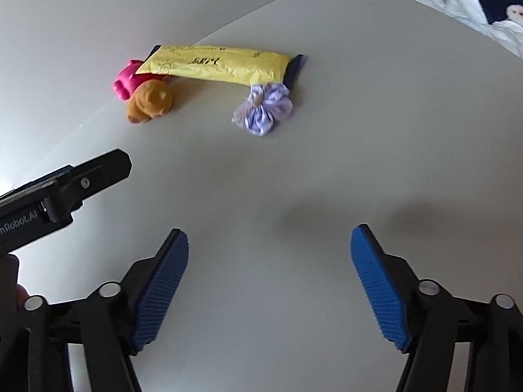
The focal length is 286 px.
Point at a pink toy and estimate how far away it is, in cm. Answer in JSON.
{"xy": [126, 81], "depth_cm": 24.5}
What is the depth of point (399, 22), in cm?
22.8
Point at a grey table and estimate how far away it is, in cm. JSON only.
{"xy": [360, 148], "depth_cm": 16.8}
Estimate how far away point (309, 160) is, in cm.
17.5
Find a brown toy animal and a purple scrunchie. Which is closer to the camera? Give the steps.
Brown toy animal: pixel (150, 100), depth ~ 22.7 cm
Purple scrunchie: pixel (265, 108), depth ~ 19.3 cm
Compare the depths: 19.3 < 22.7
Closer to the camera: purple scrunchie
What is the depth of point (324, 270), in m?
0.14
